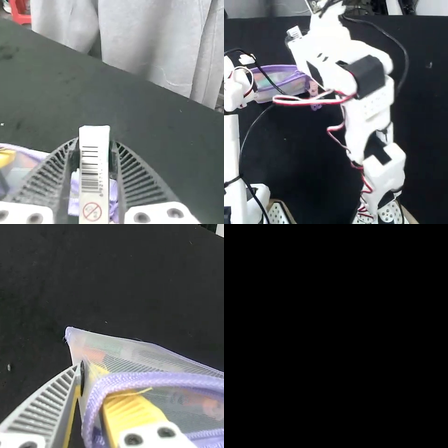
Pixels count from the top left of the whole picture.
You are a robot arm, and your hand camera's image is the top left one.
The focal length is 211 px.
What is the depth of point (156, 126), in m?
0.42
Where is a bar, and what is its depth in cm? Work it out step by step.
Pixel: (95, 161)
Opposite edges: (79, 174), (108, 174)
Size in the image = 108 - 79 = 29 px
Physical size ≈ 1.7 cm
Depth = focal length · physical size / size in the image = 211 · 1.7 / 29 = 12.4 cm
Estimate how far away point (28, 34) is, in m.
0.57
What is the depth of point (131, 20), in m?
0.48
